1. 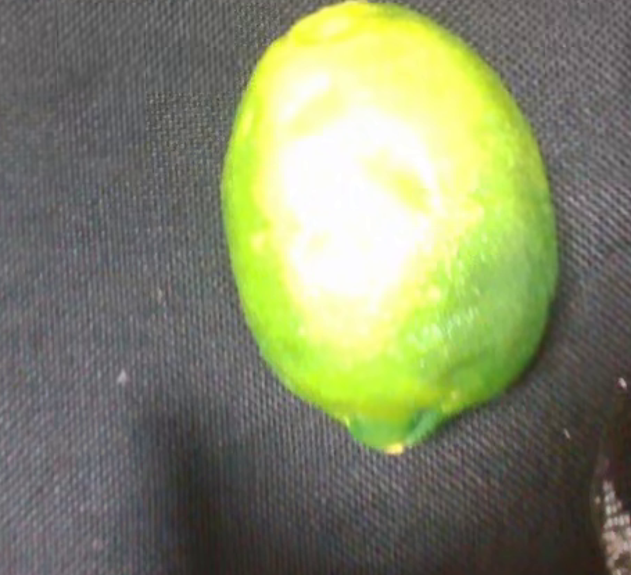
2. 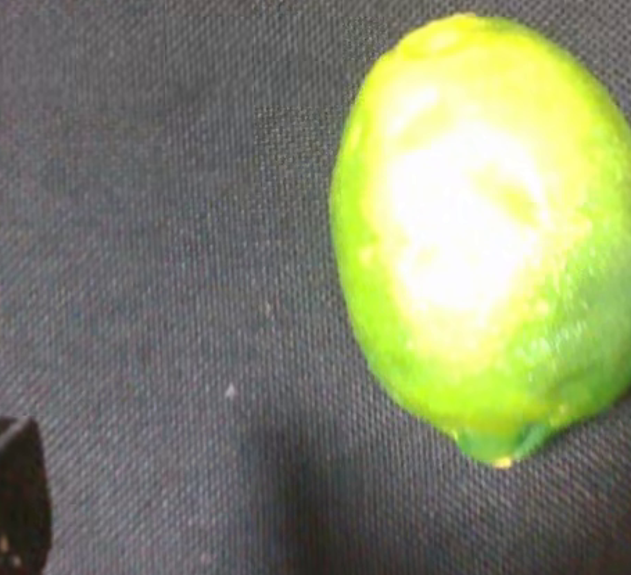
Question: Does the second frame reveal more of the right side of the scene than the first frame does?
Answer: no

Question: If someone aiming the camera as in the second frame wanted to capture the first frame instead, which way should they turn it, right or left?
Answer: right

